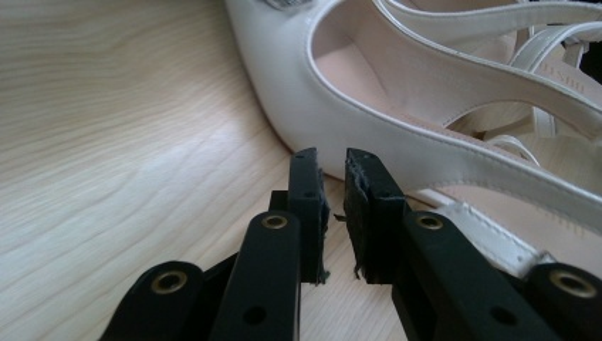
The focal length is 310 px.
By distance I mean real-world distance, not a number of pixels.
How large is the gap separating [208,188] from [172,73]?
0.174 ft

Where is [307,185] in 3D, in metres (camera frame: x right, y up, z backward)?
(0.002, -0.004, -0.083)

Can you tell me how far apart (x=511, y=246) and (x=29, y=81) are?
0.516 ft

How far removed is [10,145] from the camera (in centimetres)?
9.8

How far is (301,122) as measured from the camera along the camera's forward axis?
12.7 cm

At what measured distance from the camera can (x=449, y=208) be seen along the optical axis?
0.262 ft

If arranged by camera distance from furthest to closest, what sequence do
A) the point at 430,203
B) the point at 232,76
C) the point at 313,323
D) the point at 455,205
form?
the point at 232,76 → the point at 313,323 → the point at 430,203 → the point at 455,205

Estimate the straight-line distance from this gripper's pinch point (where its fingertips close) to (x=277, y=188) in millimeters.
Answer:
33

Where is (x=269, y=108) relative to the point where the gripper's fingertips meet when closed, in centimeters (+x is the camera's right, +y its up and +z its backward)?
(-2.4, 2.9, -2.4)

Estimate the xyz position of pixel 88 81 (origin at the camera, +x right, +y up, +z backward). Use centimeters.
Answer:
(-8.0, 3.4, -11.5)

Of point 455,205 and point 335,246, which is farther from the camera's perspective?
point 335,246

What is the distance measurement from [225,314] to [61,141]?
95 millimetres

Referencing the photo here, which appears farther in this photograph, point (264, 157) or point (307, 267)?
point (264, 157)

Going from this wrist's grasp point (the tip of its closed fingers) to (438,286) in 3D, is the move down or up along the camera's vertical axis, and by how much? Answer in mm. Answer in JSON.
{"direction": "down", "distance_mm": 19}

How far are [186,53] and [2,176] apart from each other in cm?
8.1

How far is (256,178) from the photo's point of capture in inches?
5.25

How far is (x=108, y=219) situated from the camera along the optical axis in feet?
0.34

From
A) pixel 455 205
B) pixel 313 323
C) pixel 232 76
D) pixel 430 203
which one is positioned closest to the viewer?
pixel 455 205

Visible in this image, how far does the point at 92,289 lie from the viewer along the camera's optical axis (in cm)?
9.5

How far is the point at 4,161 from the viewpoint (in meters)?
0.10

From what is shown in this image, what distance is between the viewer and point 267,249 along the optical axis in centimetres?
6.3

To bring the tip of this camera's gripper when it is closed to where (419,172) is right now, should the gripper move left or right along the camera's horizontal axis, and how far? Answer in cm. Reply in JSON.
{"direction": "right", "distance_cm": 3.2}

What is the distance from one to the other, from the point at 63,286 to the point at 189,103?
0.08 meters

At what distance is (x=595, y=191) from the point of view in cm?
28.5

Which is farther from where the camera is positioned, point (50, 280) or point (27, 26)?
point (27, 26)

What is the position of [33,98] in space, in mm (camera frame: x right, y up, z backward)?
(-92, 25, -105)

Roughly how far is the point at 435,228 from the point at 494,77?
0.312 feet
